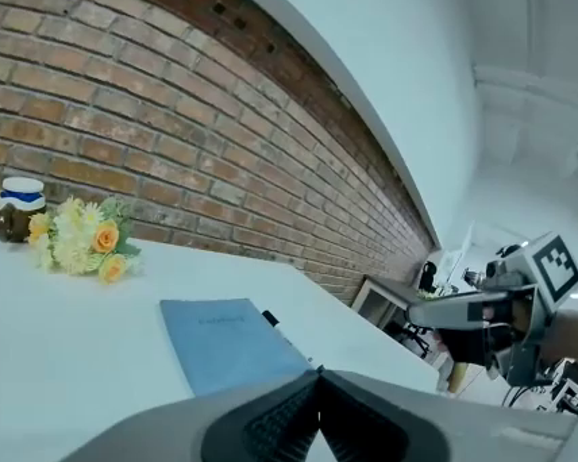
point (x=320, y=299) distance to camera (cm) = 54.5
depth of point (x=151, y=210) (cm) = 53.8
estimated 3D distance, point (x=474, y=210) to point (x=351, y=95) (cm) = 304.5
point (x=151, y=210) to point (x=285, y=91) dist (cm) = 55.1
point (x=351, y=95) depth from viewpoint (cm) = 70.4
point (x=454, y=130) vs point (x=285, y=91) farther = point (x=454, y=130)
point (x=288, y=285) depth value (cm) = 55.2
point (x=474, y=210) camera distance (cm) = 238.0
